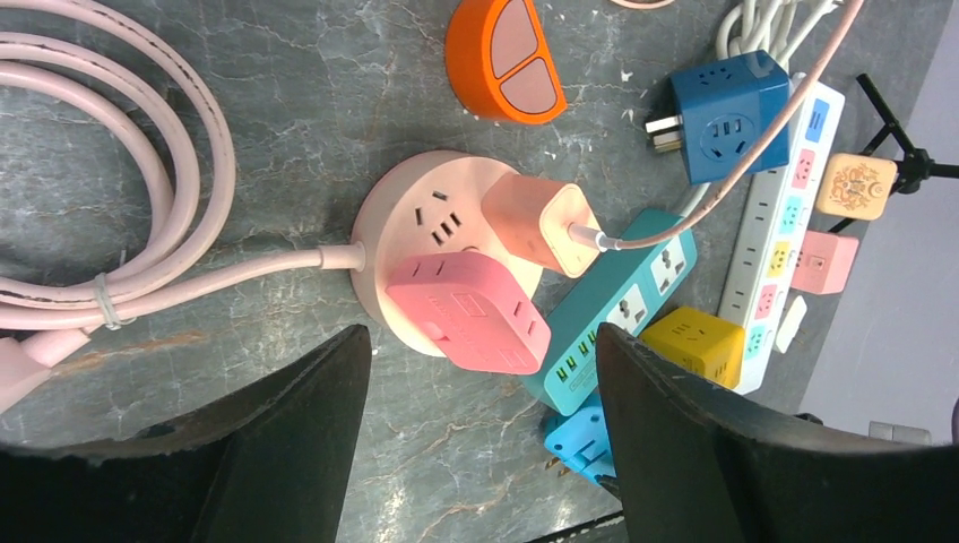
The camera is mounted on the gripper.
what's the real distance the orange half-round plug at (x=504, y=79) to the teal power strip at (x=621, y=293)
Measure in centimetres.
approximately 16 centimetres
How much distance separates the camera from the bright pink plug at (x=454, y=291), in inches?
approximately 7 inches
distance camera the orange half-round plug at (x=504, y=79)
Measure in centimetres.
approximately 22 centimetres
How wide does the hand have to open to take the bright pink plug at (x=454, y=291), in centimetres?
approximately 7 centimetres
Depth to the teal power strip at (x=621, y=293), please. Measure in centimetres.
approximately 32 centimetres
